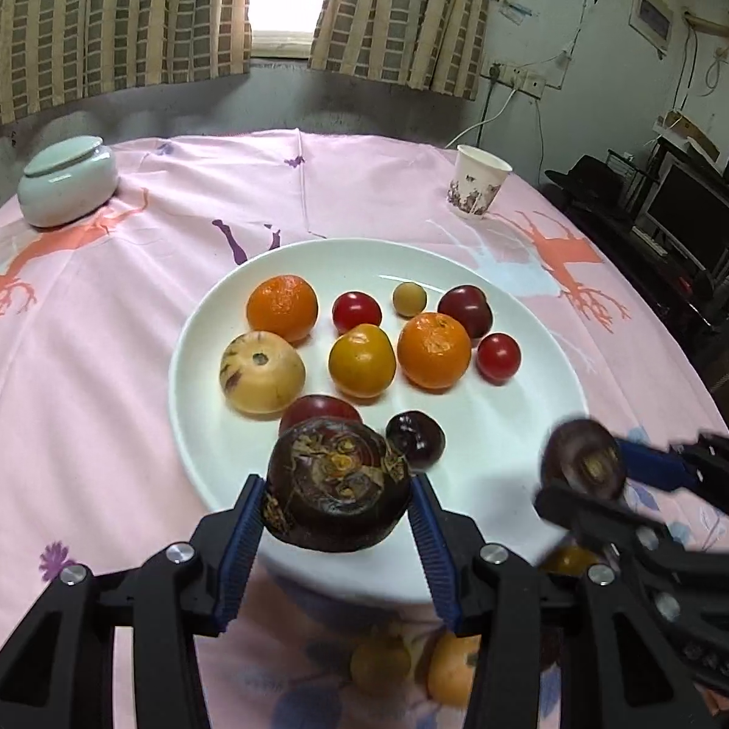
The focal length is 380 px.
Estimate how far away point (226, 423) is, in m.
0.195
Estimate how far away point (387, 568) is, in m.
0.158
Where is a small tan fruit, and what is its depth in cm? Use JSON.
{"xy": [262, 372], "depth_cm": 18.6}
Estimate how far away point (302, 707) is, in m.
0.119
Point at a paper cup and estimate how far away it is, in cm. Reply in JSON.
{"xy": [479, 172], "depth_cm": 35.9}
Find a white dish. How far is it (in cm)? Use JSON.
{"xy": [486, 477], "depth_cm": 19.9}
